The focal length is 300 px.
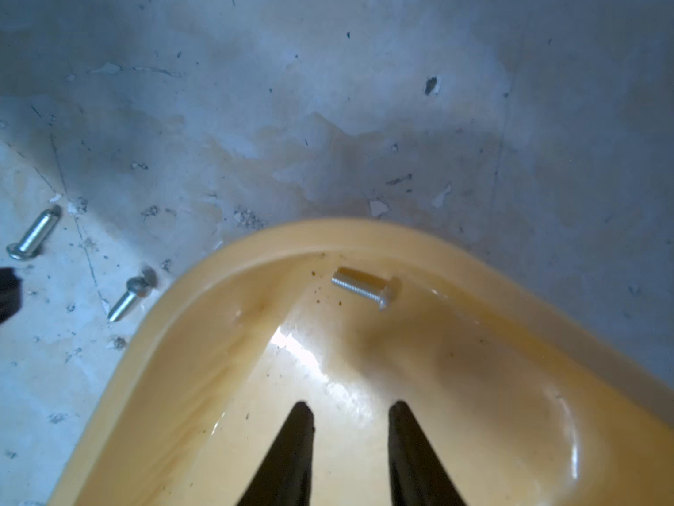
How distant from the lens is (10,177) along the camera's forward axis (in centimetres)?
12.6

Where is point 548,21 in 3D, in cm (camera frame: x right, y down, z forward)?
(7.3, -7.4, 10.3)

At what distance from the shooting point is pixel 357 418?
4.95 inches

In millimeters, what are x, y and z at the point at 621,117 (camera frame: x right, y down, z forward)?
(99, -44, 105)

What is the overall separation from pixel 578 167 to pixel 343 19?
98mm

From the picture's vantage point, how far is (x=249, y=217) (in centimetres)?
12.0

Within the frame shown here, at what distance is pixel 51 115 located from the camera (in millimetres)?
121

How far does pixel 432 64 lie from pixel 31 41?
159mm

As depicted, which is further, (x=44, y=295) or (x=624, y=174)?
(x=44, y=295)

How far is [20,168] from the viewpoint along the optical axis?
0.410 feet

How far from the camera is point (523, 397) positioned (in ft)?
0.390

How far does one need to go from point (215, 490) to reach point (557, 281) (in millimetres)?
168

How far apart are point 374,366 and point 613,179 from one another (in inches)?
4.27

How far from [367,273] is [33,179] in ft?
0.482

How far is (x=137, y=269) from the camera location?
12.7 centimetres

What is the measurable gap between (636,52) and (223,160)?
0.497 feet

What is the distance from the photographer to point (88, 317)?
131 millimetres

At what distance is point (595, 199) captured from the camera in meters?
0.109

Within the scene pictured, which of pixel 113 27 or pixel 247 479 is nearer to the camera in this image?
pixel 113 27

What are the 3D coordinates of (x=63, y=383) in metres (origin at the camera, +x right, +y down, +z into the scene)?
(-0.127, 0.056, 0.137)

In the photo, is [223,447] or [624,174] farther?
[223,447]
